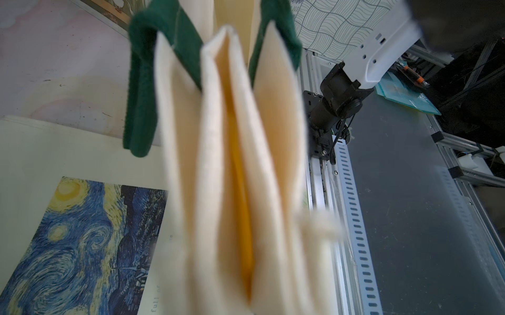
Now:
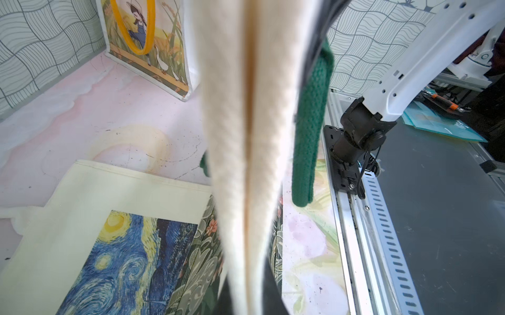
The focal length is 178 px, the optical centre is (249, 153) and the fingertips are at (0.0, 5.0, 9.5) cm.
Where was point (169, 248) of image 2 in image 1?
[137, 215]
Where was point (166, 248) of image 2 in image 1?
[133, 215]
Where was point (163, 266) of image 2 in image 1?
[131, 233]
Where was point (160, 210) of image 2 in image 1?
[124, 177]
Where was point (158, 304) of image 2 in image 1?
[127, 270]
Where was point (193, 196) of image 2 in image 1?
[162, 161]
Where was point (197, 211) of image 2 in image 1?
[167, 177]
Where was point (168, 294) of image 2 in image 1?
[138, 259]
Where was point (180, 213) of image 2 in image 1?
[148, 179]
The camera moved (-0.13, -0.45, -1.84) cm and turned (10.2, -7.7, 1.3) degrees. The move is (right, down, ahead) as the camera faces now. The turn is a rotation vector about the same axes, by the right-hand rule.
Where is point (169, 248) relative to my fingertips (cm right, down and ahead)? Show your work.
Match in image 1: (137, 215)
Lens distortion: small
With the camera's turn undone = (137, 215) rotated by (-10.2, 7.7, -1.3) degrees = (162, 249)
Parallax in x = 162 − 169 = -7 px, too small to triangulate
Estimated depth ≈ 27.7 cm
Right of the camera ≈ -12.4 cm
Down from the camera ≈ 14.0 cm
Offset = (right, down, depth) − fingertips = (-12.4, 14.0, 27.7) − (0.0, 5.0, 9.5) = (-12.4, 9.0, 18.2) cm
Would closing now pinch that exact spot? no
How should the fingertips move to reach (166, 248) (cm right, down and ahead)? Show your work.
Match in image 1: (133, 215)
Lens distortion: small
With the camera's turn undone = (133, 215) rotated by (-10.2, 7.7, -1.3) degrees = (159, 249)
Parallax in x = 159 − 166 = -7 px, too small to triangulate
Estimated depth ≈ 27.6 cm
Right of the camera ≈ -12.9 cm
Down from the camera ≈ 14.0 cm
Offset = (right, down, depth) − fingertips = (-12.9, 14.0, 27.6) − (0.0, 5.0, 9.5) = (-12.9, 9.0, 18.1) cm
Would closing now pinch that exact spot? no
